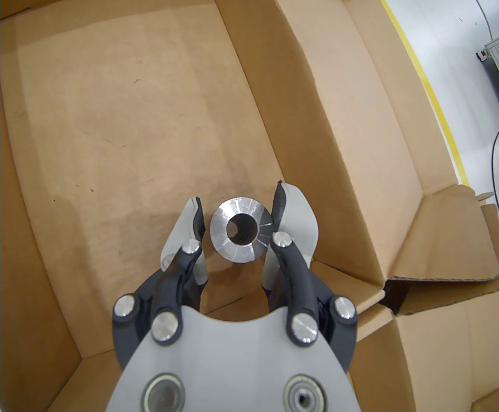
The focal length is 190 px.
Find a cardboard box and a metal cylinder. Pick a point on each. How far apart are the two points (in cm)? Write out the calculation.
Cardboard box: pixel (134, 109), depth: about 15.0 cm
Metal cylinder: pixel (250, 242), depth: about 10.7 cm
Offset across the image: about 13.5 cm
Depth offset = 15.0 - 10.7 = 4.3 cm
Straight-line distance = sqrt(offset across the image^2 + depth offset^2) = sqrt(13.5^2 + 4.3^2) = 14.2 cm
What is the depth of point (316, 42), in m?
0.12
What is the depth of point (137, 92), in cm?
15.1
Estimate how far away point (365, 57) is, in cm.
21.6
